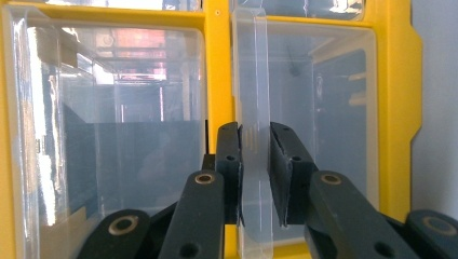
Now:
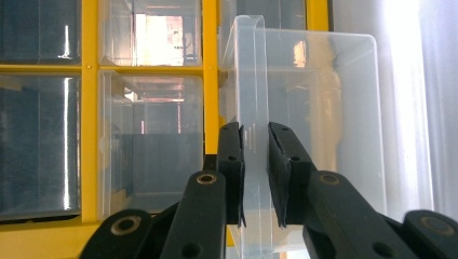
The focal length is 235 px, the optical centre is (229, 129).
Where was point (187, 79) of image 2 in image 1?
[175, 33]
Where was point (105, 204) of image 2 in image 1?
[32, 257]
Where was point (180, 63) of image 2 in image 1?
[165, 5]
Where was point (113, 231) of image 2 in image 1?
on the gripper
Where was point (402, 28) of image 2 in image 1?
out of view
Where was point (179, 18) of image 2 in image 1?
out of view
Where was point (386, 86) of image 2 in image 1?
out of view
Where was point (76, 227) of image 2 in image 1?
out of view
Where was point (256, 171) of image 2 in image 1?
moved
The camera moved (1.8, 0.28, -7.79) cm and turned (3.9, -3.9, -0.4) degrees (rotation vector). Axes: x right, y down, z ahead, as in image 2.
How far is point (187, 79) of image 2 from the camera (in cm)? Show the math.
Match in image 1: (175, 33)
Lens distortion: small
With the camera's turn undone = (175, 33) rotated by (-3.9, 3.9, 0.4) degrees = (193, 52)
Parallax in y = 52 - 79 = -27 px
Pixels from centre = 52 - 129 = -77 px
Depth = (focal length * move down - pixels from centre * move ahead) / parallax = (235 * 0.28 - (-77) * (-7.79)) / (-27) = (65.8 - 599.83) / (-27) = -534.03 / (-27) = 19.8 cm
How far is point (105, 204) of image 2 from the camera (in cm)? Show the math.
Match in image 1: (32, 257)
Lens distortion: small
With the camera's turn undone = (32, 257) rotated by (-3.9, 3.9, 0.4) degrees = (50, 270)
Parallax in y = 270 - 204 = 66 px
Pixels from centre = 270 - 129 = 141 px
Depth = (focal length * move down - pixels from centre * move ahead) / parallax = (235 * 0.28 - 141 * (-7.79)) / 66 = (65.8 - (-1098.39)) / 66 = 1164.19 / 66 = 17.6 cm
